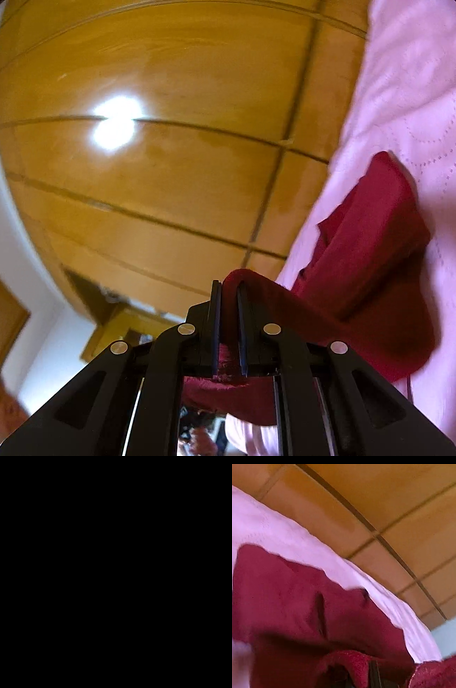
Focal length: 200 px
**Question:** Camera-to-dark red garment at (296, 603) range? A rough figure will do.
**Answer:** Approximately 12 inches.

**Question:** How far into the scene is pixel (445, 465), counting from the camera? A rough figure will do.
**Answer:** I'd estimate 20 inches.

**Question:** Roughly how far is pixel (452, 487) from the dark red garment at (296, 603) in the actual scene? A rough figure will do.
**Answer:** roughly 25 inches

